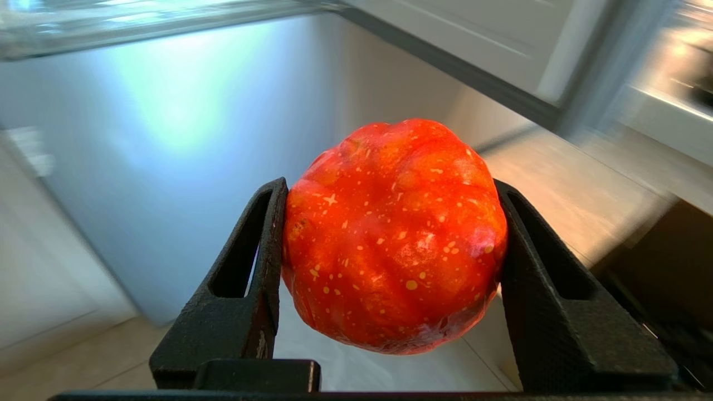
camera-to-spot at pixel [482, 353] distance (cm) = 101.5
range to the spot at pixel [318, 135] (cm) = 91.5
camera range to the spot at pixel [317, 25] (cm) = 73.7
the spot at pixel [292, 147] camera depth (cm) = 88.7
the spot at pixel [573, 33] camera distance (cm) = 35.9
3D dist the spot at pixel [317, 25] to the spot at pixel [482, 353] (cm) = 93.7
